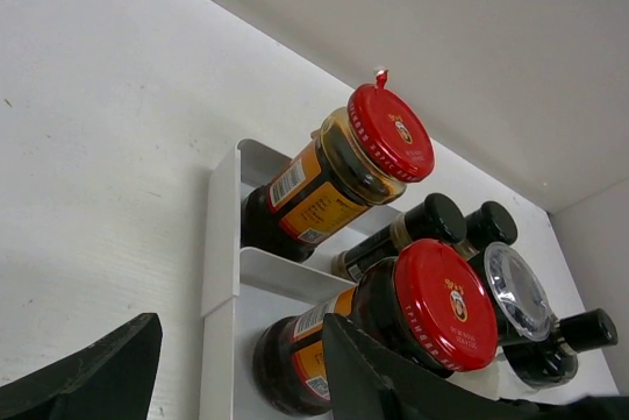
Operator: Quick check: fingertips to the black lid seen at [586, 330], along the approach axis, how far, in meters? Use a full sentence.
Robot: Looking down the gripper's axis, the fingertips are behind the black lid seen at [586, 330] by 0.073 meters.
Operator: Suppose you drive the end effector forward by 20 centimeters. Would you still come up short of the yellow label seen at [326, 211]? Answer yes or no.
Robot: No.
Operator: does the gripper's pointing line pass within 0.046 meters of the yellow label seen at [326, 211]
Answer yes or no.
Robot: No.
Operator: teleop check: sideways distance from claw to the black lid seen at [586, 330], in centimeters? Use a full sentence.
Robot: The sideways correction needed to align the end effector with the black lid seen at [586, 330] is 21.9 centimeters to the right.
